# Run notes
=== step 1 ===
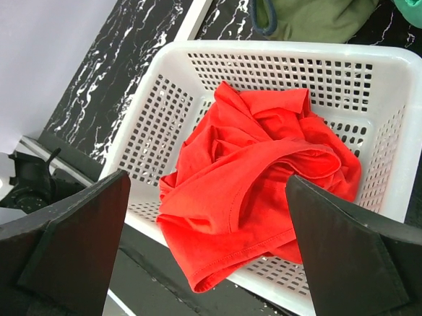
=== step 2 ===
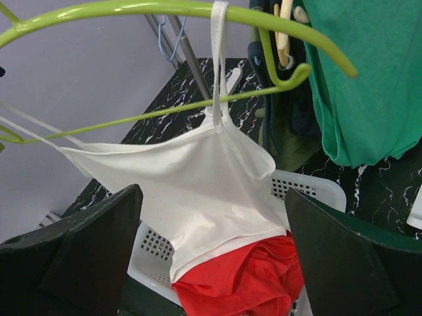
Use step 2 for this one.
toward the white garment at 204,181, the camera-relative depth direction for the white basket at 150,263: closer
